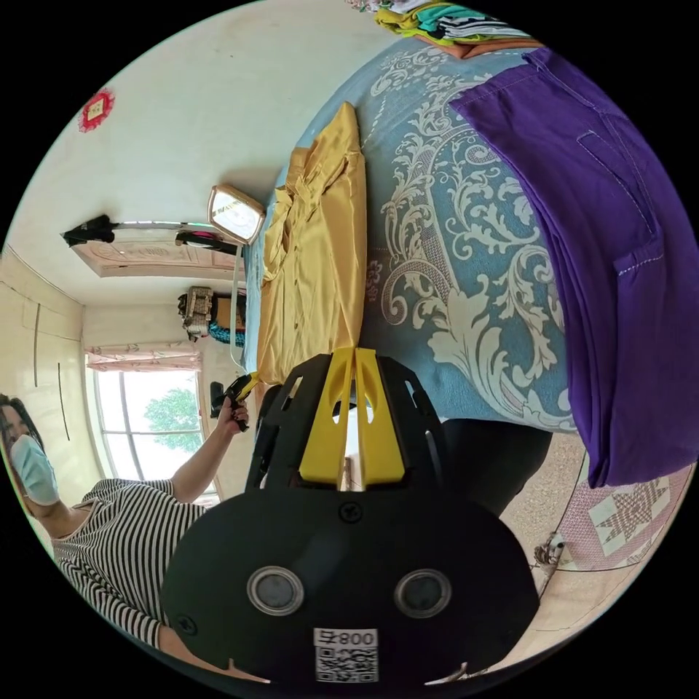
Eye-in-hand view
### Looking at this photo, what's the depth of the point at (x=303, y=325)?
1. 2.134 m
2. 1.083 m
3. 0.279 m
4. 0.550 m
4. 0.550 m

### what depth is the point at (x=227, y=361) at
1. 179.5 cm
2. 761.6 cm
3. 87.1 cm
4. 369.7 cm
4. 369.7 cm

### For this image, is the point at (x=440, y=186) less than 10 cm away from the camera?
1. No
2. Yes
1. No

